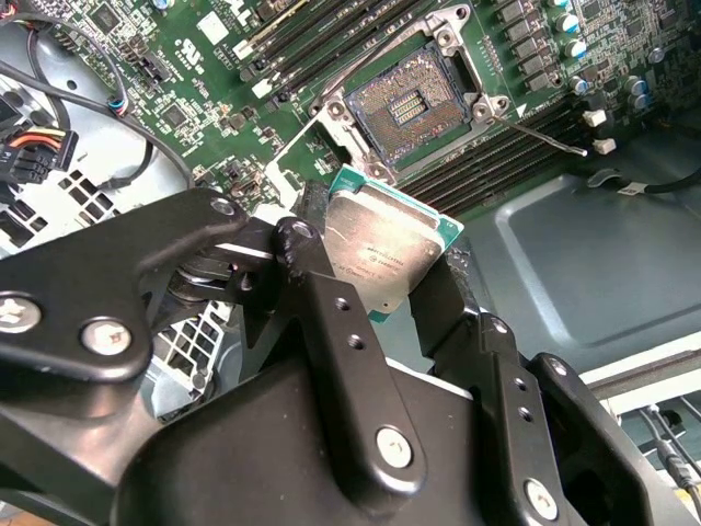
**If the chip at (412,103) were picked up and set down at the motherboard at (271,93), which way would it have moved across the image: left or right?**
left

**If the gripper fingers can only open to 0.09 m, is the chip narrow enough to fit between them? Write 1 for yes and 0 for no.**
1

